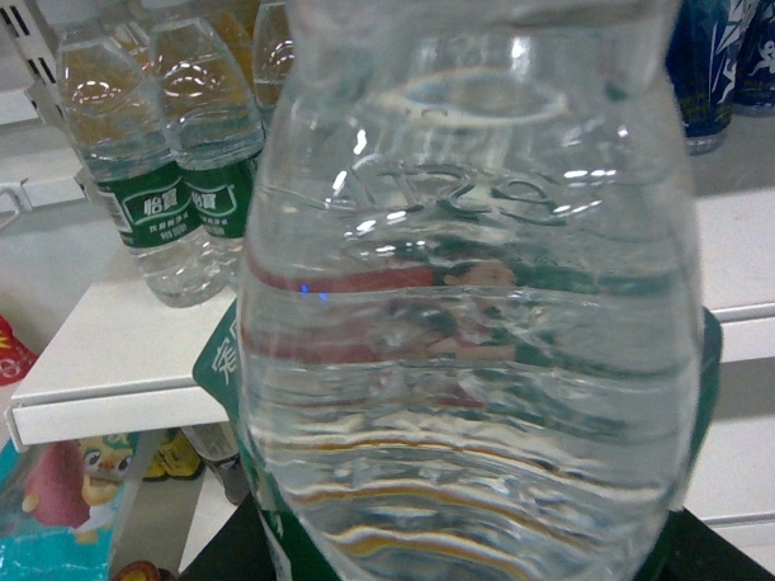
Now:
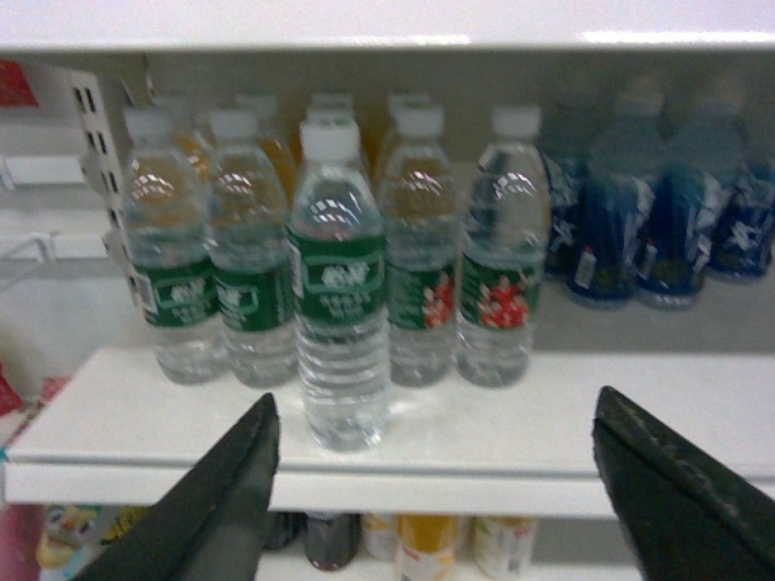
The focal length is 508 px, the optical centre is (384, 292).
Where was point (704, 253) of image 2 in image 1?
[730, 80]
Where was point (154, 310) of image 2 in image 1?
[128, 229]
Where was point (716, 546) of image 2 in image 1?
on the gripper
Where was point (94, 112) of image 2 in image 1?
[29, 34]
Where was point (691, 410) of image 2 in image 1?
[727, 251]
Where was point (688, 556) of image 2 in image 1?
on the gripper
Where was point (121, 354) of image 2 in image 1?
[113, 288]
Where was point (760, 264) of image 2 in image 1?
out of view
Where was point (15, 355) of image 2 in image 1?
[23, 316]
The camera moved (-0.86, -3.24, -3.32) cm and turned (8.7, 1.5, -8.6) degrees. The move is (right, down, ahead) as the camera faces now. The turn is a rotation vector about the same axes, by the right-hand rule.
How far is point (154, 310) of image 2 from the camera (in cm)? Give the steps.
Match in image 1: (128, 229)
Lens distortion: small
With the camera's turn undone = (128, 229) rotated by (-8.7, -1.5, 8.6) degrees = (121, 267)
Parallax in y = 267 - 310 = -43 px
Pixels from centre = 267 - 292 = -25 px
Depth = (focal length * move down - pixels from centre * move ahead) / parallax = (508 * (-3.24) - (-25) * (-3.32)) / (-43) = (-1645.92 - 83) / (-43) = -1728.92 / (-43) = 40.2 cm
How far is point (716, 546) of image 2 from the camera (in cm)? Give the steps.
Match in image 1: it moves with the camera, so can't triangulate
Estimated depth: about 6.8 cm
